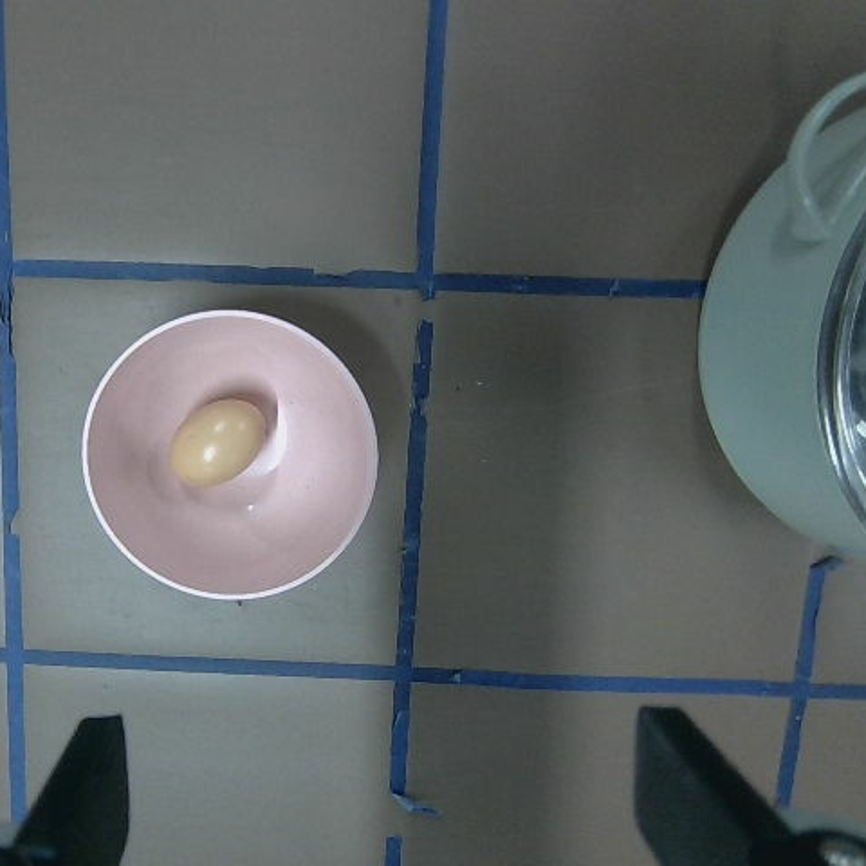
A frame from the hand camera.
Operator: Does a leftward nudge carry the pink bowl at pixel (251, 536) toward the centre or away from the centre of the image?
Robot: away from the centre
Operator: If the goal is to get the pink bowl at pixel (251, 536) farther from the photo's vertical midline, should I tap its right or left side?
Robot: right
